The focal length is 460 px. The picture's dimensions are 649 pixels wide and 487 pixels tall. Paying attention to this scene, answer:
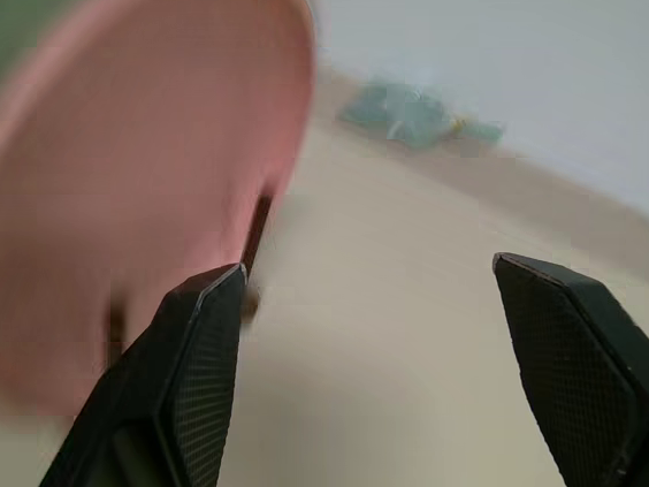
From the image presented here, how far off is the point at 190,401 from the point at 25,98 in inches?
2.50

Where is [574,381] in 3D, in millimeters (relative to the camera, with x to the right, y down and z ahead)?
(38, 21, 69)

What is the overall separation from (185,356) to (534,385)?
0.062 meters

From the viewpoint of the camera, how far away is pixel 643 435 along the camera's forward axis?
0.185 feet

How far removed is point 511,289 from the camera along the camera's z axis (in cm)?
9.3

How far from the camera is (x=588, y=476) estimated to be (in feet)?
0.216

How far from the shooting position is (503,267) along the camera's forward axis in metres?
0.097

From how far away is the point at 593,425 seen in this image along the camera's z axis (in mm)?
64

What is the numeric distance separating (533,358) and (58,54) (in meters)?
0.109

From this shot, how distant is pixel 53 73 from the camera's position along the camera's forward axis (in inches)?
3.40

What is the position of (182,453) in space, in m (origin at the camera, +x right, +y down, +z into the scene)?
(-0.020, 0.029, 0.062)

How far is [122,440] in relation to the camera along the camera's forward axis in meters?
0.056

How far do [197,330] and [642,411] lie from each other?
0.061 metres

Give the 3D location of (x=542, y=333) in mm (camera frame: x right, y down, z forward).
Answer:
(38, 16, 79)

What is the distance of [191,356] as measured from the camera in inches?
2.60

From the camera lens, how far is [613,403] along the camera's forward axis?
61 millimetres

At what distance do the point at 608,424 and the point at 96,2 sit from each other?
0.118 m
